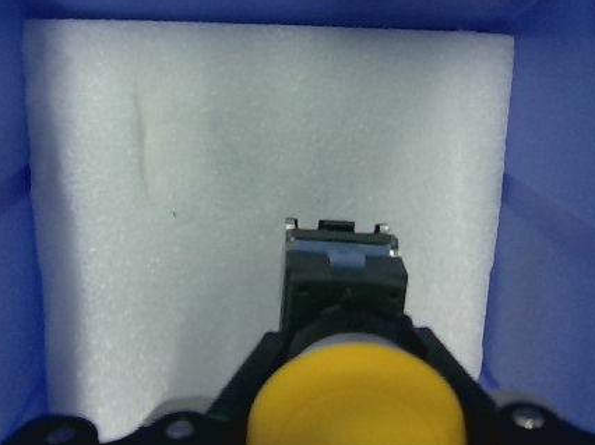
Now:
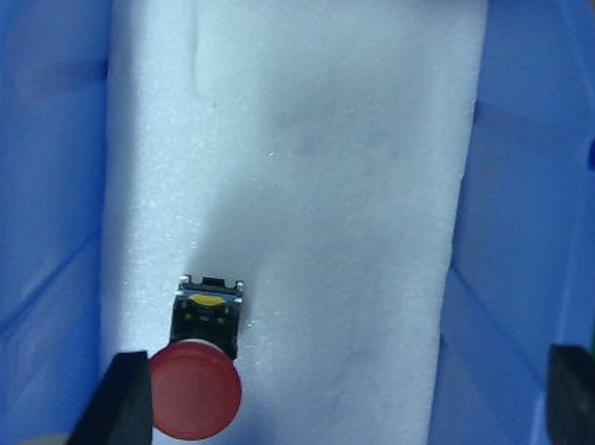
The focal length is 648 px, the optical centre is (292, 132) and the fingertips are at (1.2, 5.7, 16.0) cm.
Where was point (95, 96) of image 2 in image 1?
[18, 219]
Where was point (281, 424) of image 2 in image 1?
out of view
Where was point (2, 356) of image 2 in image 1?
out of view
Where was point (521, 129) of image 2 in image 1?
[586, 239]
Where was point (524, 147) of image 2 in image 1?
[590, 264]
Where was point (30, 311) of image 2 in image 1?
out of view
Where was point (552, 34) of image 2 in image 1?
out of view
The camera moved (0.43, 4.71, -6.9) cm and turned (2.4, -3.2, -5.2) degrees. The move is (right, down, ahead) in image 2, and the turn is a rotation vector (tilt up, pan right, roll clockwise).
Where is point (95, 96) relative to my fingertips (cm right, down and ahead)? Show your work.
Match in image 1: (18, 219)
Lens distortion: small
Corrected for the turn = (18, 219) rotated by (-2.4, 3.2, 5.2) degrees = (50, 221)
Parallax in y = 221 − 96 = 125 px
Pixels from centre = 221 − 132 = 89 px
Depth = (focal length × move down − pixels from centre × move ahead) / parallax = (648 × 4.71 − 89 × (-6.9)) / 125 = (3052.08 − (-614.1)) / 125 = 3666.18 / 125 = 29.3 cm
Right of the camera = (x − centre x) × depth / focal length = (95 − 292) × 29.3 / 648 = -8.9 cm
Down from the camera = (y − centre y) × depth / focal length = (96 − 132) × 29.3 / 648 = -1.6 cm
From the fingertips = (right, down, depth) − fingertips = (-8.9, -1.6, 29.3) − (1.2, 5.7, 16.0) = (-10.1, -7.3, 13.3) cm
Would the fingertips close on that exact spot? no
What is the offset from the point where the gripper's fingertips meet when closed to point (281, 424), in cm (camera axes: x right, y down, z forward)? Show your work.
Match in image 1: out of view, so can't triangulate
Depth by eye ≈ 32.3 cm
Right of the camera = (x − centre x) × depth / focal length = (281 − 292) × 32.3 / 648 = -0.5 cm
Down from the camera = (y − centre y) × depth / focal length = (424 − 132) × 32.3 / 648 = 14.6 cm
From the fingertips = (right, down, depth) − fingertips = (-0.5, 14.6, 32.3) − (1.2, 5.7, 16.0) = (-1.7, 8.9, 16.3) cm
Would the fingertips close on that exact spot? no
